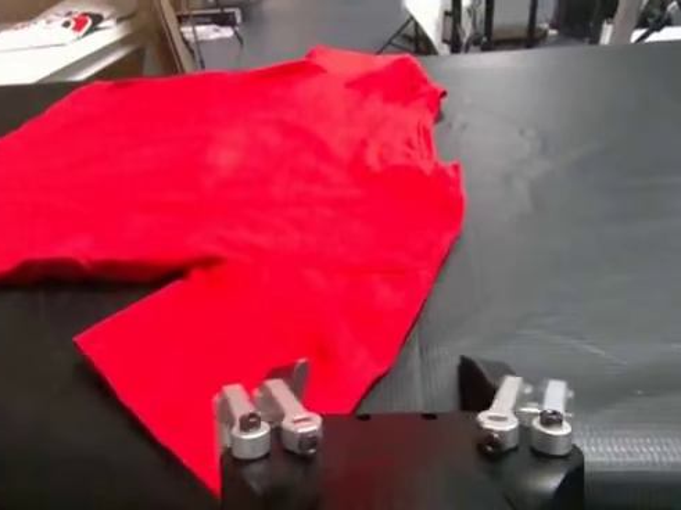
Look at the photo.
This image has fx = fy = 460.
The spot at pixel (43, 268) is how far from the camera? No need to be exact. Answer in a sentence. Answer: That's 31 cm.
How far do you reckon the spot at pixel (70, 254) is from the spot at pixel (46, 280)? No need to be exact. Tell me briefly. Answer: Roughly 3 cm in a straight line.
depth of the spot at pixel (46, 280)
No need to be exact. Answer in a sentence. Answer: I'd say 31 cm.
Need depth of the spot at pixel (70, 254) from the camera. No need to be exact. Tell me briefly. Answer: Somewhere near 31 cm.
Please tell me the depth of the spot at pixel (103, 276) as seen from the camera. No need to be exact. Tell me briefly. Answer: Roughly 31 cm from the viewpoint.
